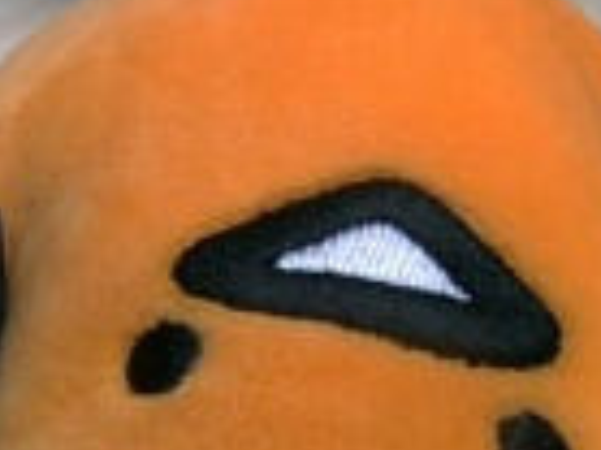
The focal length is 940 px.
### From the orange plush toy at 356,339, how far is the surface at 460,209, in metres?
0.014m

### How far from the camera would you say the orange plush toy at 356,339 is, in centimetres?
7.5cm

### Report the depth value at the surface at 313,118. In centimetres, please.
8.3cm

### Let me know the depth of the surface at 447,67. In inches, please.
3.4in

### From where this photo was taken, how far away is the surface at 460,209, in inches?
3.1in

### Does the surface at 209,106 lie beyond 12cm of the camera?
no

